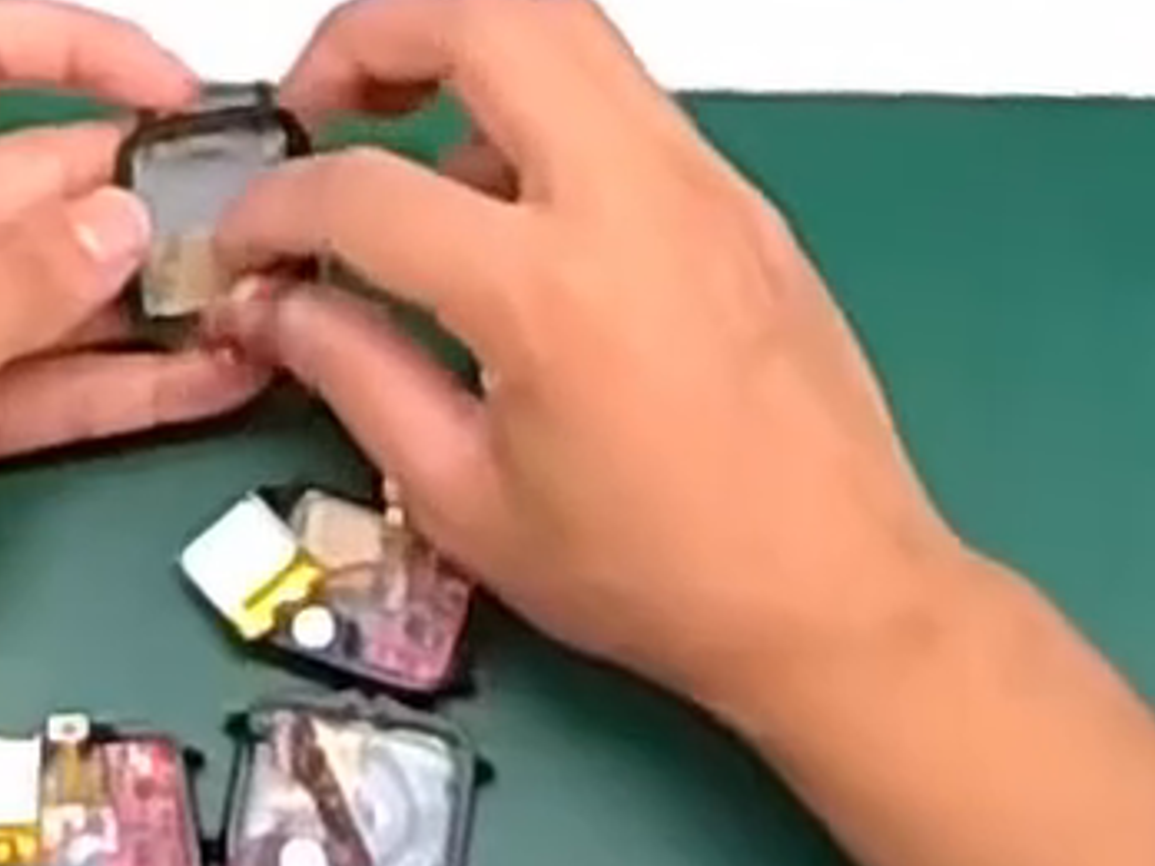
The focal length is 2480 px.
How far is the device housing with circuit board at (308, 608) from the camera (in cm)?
46.8
